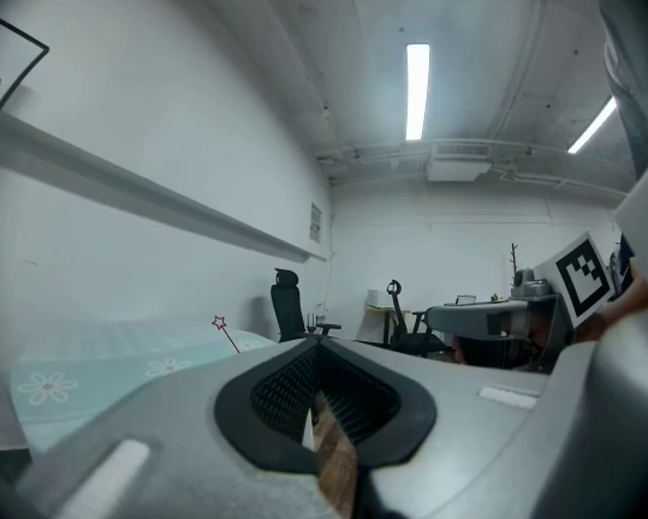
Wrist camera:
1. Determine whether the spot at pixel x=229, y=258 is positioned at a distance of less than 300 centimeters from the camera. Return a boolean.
true
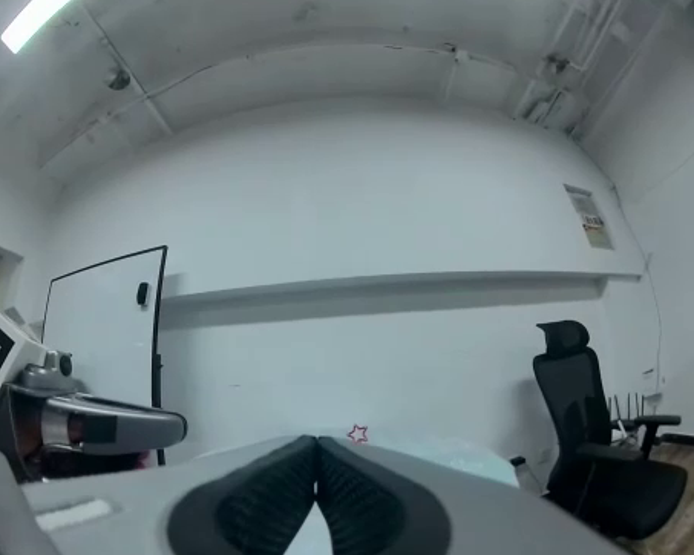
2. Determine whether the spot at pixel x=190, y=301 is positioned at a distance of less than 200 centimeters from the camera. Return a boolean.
true
